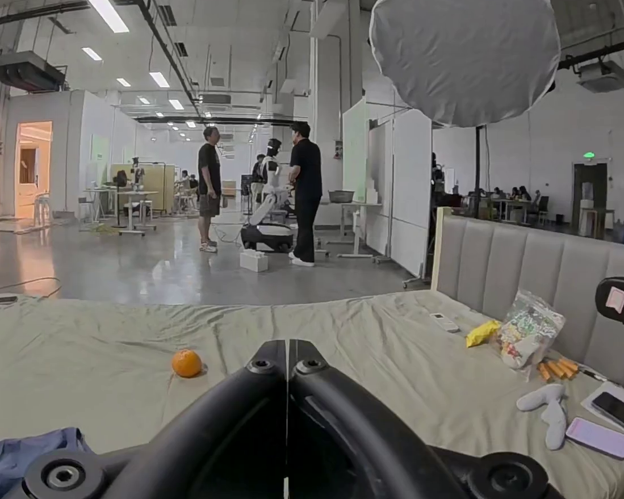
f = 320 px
which is nearer, the spot at pixel (x=364, y=135) or the spot at pixel (x=411, y=251)
[A] the spot at pixel (x=364, y=135) [B] the spot at pixel (x=411, y=251)
B
How much distance separates the camera from the spot at pixel (x=111, y=260)?
[A] 6.56 metres [B] 3.51 metres
B
please estimate depth for the spot at pixel (x=298, y=105)
[A] 7.58 metres [B] 14.17 metres
A
How far does the spot at pixel (x=302, y=198) lie from the point of view of this shot?
[A] 1.84 metres [B] 3.66 metres
B
